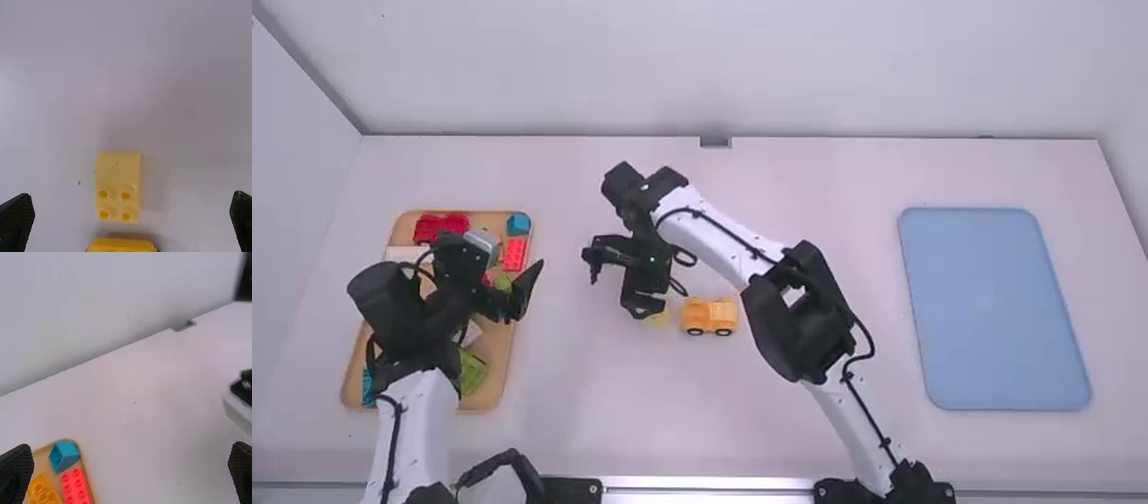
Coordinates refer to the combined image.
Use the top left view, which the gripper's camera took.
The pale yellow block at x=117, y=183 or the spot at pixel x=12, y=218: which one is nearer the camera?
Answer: spot at pixel x=12, y=218
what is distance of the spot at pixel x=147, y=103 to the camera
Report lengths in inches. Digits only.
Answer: 5.6
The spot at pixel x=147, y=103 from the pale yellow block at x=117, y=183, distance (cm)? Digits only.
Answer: 5.8
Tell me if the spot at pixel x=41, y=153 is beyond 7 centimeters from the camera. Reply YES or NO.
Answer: YES
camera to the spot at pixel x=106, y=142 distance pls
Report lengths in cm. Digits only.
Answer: 15.2
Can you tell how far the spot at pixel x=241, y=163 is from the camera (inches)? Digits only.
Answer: 5.4
